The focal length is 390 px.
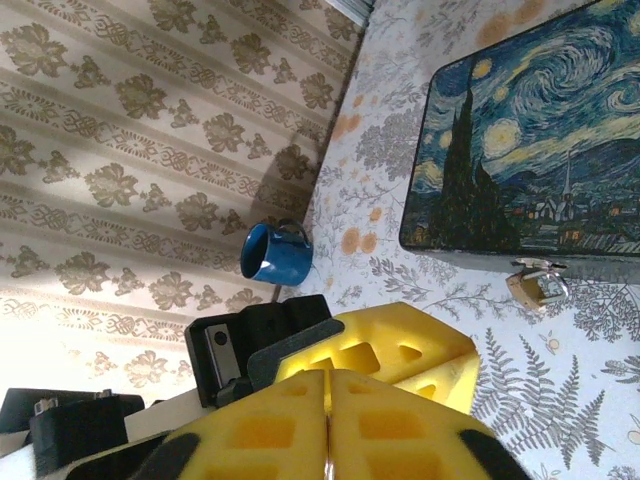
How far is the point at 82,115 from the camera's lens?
556 mm

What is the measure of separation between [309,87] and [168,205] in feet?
1.094

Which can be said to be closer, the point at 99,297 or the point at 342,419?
the point at 342,419

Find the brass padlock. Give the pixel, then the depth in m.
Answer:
(536, 285), 0.302 m

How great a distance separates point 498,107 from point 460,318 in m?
0.194

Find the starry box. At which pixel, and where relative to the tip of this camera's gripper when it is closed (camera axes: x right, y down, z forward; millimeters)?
(519, 151), offset (138, -98, 182)

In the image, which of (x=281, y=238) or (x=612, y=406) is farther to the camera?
(x=281, y=238)

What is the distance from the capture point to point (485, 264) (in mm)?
326

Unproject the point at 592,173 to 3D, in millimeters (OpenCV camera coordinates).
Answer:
(161, -40, 231)

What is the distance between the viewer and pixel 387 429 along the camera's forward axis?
7.2 centimetres

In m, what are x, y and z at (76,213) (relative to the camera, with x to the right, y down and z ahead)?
(-0.365, -0.039, 0.573)

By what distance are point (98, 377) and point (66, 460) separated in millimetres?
628

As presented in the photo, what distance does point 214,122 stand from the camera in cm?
65.1

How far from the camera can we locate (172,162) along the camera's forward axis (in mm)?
629

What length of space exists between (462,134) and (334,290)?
297 mm

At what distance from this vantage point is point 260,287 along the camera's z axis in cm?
74.4

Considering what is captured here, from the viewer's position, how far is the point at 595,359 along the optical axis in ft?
0.911

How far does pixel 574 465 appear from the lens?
0.890 feet

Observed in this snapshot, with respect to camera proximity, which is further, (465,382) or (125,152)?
(125,152)
